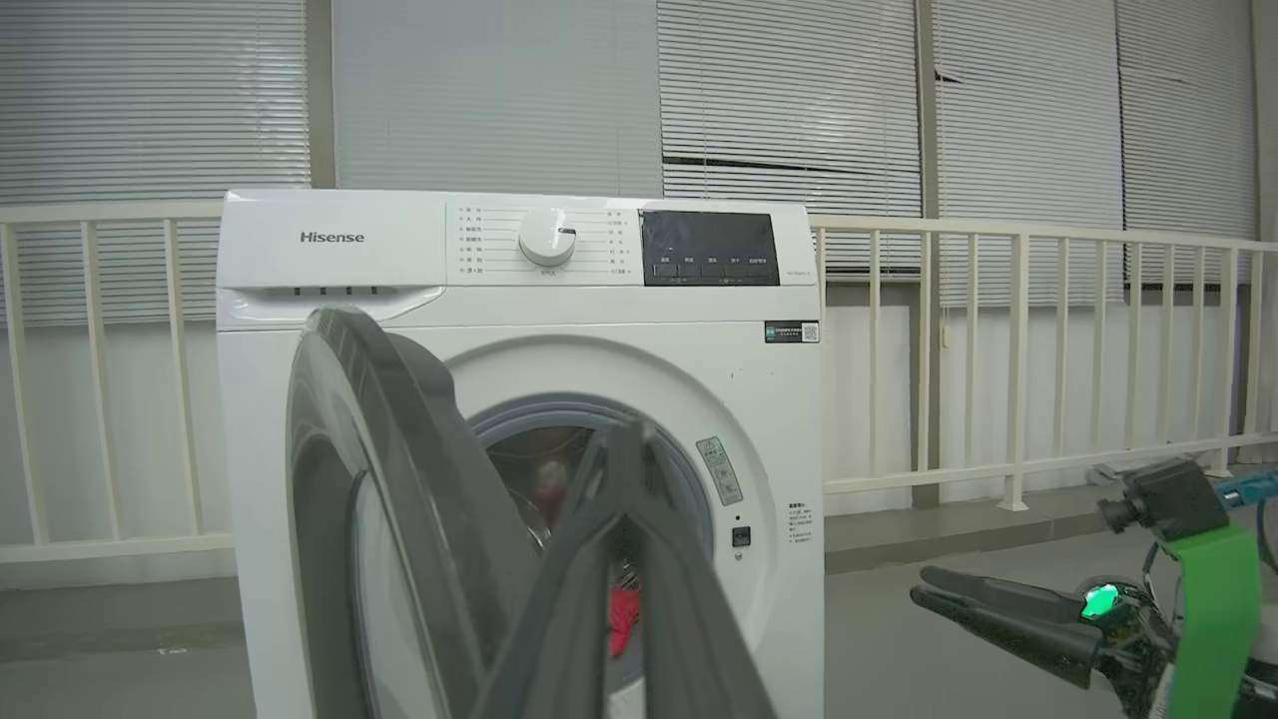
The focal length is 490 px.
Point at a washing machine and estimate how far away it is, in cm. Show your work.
Pixel: (574, 313)
Endpoints: (227, 454), (821, 454)
Span in the image = 821 - 227 = 594 px
Real span ≈ 55.3 cm
Distance from the camera = focal length × real span / span in the image = 490 × 55.3 / 594 = 45.6 cm
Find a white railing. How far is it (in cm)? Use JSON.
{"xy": [82, 216], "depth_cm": 87.9}
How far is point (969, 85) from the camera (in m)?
1.24
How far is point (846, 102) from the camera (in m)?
1.19
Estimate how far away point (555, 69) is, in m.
1.08
